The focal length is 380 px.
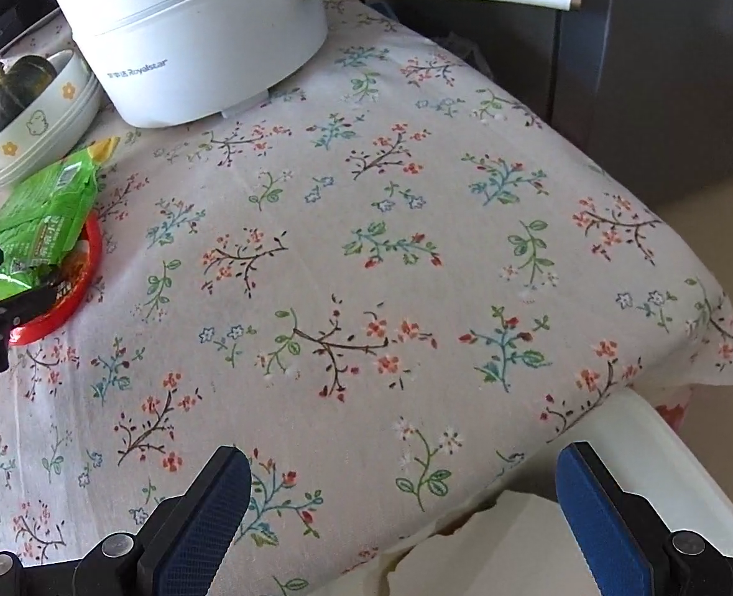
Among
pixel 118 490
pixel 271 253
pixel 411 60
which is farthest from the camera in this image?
pixel 411 60

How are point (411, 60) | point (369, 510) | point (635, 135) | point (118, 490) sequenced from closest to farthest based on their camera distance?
point (369, 510) < point (118, 490) < point (411, 60) < point (635, 135)

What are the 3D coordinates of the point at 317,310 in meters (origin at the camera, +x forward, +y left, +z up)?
(0.234, 0.025, -0.006)

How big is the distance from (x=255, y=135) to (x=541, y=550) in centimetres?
38.4

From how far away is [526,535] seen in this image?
30.1 cm

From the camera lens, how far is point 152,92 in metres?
0.312

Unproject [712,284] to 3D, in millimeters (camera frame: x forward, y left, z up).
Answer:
(202, -191, 10)

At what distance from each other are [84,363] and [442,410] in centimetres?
21.9

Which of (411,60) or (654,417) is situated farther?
(411,60)

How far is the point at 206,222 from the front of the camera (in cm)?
28.8

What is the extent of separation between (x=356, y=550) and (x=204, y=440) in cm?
9.1

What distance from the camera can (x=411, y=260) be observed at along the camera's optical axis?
240 mm

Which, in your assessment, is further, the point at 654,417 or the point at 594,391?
the point at 654,417

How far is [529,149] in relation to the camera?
27.1 cm

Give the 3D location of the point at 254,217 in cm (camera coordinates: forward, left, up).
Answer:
(28.1, 7.1, 5.1)

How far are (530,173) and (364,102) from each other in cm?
14.2

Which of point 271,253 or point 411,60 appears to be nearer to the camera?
point 271,253

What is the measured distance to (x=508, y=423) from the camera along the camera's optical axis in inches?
7.25

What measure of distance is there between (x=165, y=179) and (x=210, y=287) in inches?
5.07

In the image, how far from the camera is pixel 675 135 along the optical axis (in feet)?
1.427

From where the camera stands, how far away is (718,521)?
0.586ft

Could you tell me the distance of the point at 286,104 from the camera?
1.137 feet

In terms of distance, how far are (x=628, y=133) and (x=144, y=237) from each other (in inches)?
18.47
